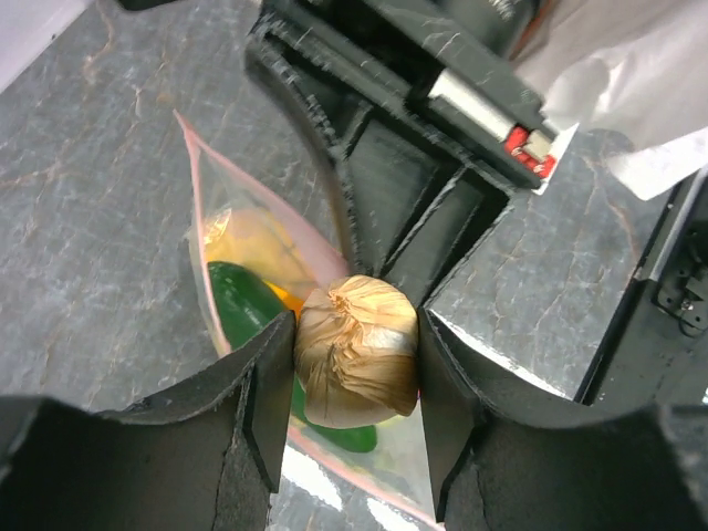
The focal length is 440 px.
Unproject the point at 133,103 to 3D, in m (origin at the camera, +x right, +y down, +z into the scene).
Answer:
(-0.251, -0.181, 0.475)

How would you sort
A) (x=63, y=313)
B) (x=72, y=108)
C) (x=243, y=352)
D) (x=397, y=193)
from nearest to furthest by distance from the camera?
1. (x=243, y=352)
2. (x=397, y=193)
3. (x=63, y=313)
4. (x=72, y=108)

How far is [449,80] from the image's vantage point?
12.3 cm

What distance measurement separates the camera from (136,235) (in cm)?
44.8

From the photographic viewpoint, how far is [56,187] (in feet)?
1.467

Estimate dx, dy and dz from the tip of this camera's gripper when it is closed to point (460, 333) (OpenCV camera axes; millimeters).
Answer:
(111, 54, 322)

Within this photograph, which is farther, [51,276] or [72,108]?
[72,108]

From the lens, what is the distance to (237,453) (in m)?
0.076

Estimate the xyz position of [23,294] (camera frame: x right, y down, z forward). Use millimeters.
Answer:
(-333, 28, 424)

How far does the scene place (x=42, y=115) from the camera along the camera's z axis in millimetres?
460

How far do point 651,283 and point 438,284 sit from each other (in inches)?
18.46

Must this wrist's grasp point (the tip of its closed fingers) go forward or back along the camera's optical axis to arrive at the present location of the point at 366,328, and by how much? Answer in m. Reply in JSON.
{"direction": "back", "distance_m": 0.023}

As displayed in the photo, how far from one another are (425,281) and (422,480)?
0.349m

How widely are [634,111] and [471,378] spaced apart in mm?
331

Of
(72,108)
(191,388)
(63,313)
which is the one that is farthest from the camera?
(72,108)

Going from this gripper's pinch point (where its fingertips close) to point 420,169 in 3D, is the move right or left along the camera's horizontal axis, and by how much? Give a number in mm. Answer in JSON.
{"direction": "right", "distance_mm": 23}

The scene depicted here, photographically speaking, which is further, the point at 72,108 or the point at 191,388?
the point at 72,108

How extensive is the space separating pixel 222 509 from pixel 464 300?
0.430 meters

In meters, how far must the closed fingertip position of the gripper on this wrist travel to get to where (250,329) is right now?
0.116

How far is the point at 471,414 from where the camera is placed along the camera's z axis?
7.4 centimetres

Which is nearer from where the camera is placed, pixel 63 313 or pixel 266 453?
pixel 266 453

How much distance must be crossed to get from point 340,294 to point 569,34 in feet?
1.309

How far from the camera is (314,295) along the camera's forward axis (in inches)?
5.50

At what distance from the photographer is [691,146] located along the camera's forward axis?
277 millimetres

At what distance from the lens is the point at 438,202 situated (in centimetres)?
15.1

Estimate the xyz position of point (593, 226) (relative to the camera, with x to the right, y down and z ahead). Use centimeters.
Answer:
(28.0, -4.9, 51.6)

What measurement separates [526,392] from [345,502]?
405mm
